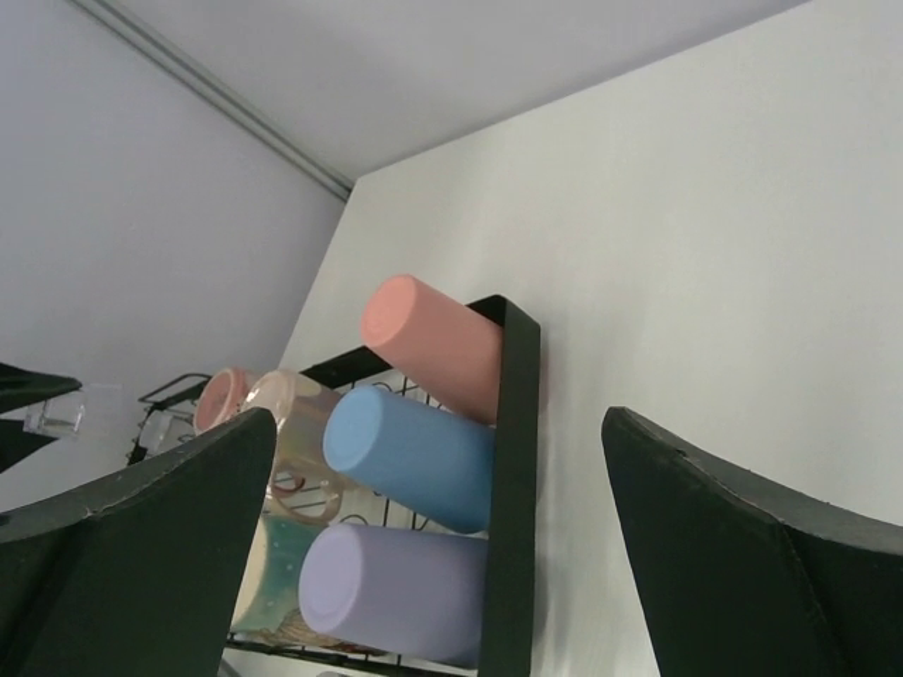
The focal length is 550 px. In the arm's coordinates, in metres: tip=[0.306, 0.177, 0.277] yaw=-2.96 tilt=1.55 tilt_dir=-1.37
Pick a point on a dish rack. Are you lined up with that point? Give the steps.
Dish rack: pixel (505, 648)
Going straight down, the gripper lands at: (750, 597)
Error right in the image ≈ -0.132 m
Error up in the image ≈ -0.016 m
Image right, in the arm's axes = (cos(yaw), sin(yaw)) = (cos(-2.96), sin(-2.96)) = (-0.984, -0.181)
Image up, in the arm's axes = (-sin(yaw), cos(yaw)) = (0.181, -0.984)
Move = error right × image right + error up × image up = -0.132 × (-0.984, -0.181) + (-0.016) × (0.181, -0.984) = (0.127, 0.040) m
Goal = tip + move = (0.306, 0.177) + (0.127, 0.040) = (0.433, 0.217) m
Distance to move = √(0.127² + 0.040²) = 0.133 m
Lined up (within 0.02 m)? 0.133 ≥ 0.02, so no
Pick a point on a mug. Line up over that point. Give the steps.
Mug: pixel (397, 591)
Going straight down, the gripper lands at: (750, 597)
Error right in the image ≈ -0.150 m
Error up in the image ≈ 0.005 m
Image right, in the arm's axes = (cos(yaw), sin(yaw)) = (cos(-2.96), sin(-2.96)) = (-0.984, -0.181)
Image up, in the arm's axes = (-sin(yaw), cos(yaw)) = (0.181, -0.984)
Move = error right × image right + error up × image up = -0.150 × (-0.984, -0.181) + 0.005 × (0.181, -0.984) = (0.149, 0.022) m
Goal = tip + move = (0.306, 0.177) + (0.149, 0.022) = (0.455, 0.199) m
Distance to move = √(0.149² + 0.022²) = 0.151 m
Lined up before the move (within 0.02 m)? 0.151 ≥ 0.02, so no
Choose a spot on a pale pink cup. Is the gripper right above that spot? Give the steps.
Pale pink cup: pixel (431, 337)
Going straight down, the gripper lands at: (750, 597)
Error right in the image ≈ -0.122 m
Error up in the image ≈ 0.168 m
Image right, in the arm's axes = (cos(yaw), sin(yaw)) = (cos(-2.96), sin(-2.96)) = (-0.984, -0.181)
Image up, in the arm's axes = (-sin(yaw), cos(yaw)) = (0.181, -0.984)
Move = error right × image right + error up × image up = -0.122 × (-0.984, -0.181) + 0.168 × (0.181, -0.984) = (0.150, -0.143) m
Goal = tip + move = (0.306, 0.177) + (0.150, -0.143) = (0.456, 0.034) m
Distance to move = √(0.150² + (-0.143)²) = 0.207 m
Lined up (within 0.02 m)? 0.207 ≥ 0.02, so no
